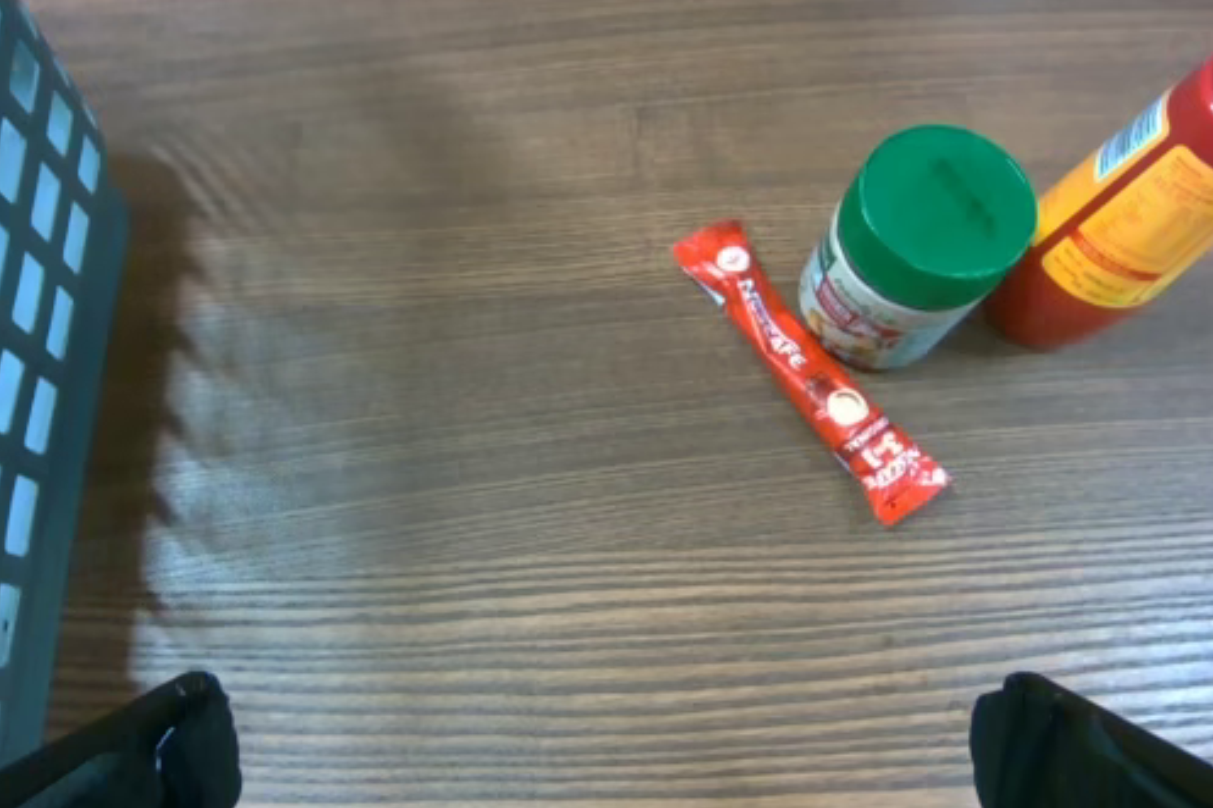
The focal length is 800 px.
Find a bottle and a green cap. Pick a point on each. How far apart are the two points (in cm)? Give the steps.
Bottle: pixel (1155, 198), depth ≈ 27.3 cm
Green cap: pixel (938, 216), depth ≈ 28.0 cm
Difference in the image plane ≈ 7.4 cm
Depth difference = 28.0 − 27.3 = 0.7 cm
Straight-line distance = √(difference in the image plane² + depth difference²) = √(7.4² + 0.7²) = 7.4 cm
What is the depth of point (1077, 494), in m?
0.337
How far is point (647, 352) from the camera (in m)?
0.351
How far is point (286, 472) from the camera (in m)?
0.330
